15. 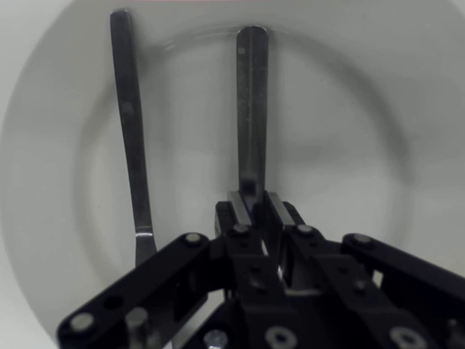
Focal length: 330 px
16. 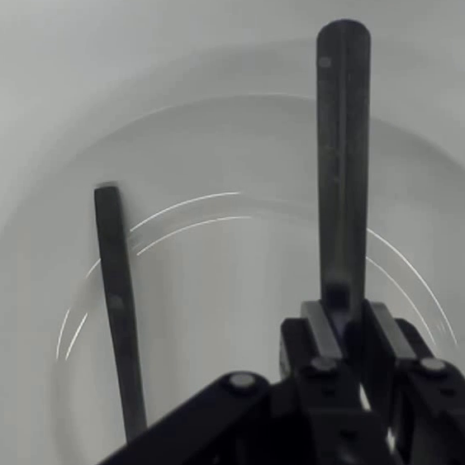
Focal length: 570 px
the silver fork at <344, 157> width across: 1.5 centimeters.
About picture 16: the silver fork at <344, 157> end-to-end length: 8.4 centimeters.
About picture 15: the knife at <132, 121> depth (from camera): 17.0 centimeters.
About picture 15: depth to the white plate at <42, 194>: 18.8 centimeters.
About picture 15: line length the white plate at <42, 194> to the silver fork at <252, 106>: 12.5 centimeters.
